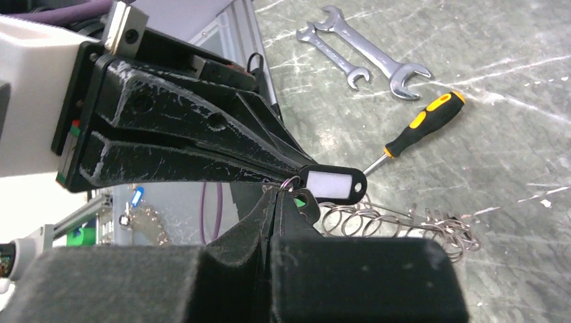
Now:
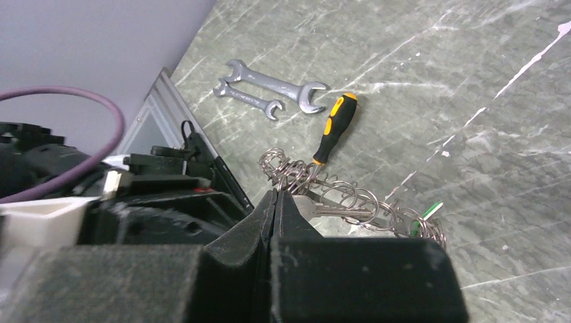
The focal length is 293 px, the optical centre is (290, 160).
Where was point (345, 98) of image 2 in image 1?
[453, 97]
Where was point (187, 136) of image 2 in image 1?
[251, 70]
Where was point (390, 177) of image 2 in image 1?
[465, 202]
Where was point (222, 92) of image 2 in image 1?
[305, 38]
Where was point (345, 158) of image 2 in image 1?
[419, 160]
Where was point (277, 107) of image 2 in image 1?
[362, 76]
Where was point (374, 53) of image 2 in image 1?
[506, 58]
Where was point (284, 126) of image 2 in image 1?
[362, 100]
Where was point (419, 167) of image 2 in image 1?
[505, 204]
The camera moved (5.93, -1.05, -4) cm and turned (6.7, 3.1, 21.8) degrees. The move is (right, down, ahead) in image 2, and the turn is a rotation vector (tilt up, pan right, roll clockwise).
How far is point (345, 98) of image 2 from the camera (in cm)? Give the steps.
Same point in image 1: (453, 97)
Lens distortion: small
With the camera's turn undone = (453, 97) rotated by (-6.7, -3.1, -21.8) degrees = (402, 83)
Shift in x = 402 - 345 = 57 px
Pixels from centre = 402 - 290 = 112 px
Depth = (focal length * move right - pixels from centre * move ahead) / shift = (293 * 5.93 - 112 * (-4)) / 57 = (1737.49 - (-448)) / 57 = 2185.49 / 57 = 38.3 cm
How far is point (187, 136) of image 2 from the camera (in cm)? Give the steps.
Same point in image 1: (251, 70)
Lens distortion: small
With the camera's turn undone = (251, 70) rotated by (-6.7, -3.1, -21.8) degrees = (212, 128)
Shift in x = 212 - 187 = 25 px
Pixels from centre = 212 - 290 = -78 px
Depth = (focal length * move right - pixels from centre * move ahead) / shift = (293 * 5.93 - (-78) * (-4)) / 25 = (1737.49 - 312) / 25 = 1425.49 / 25 = 57.0 cm
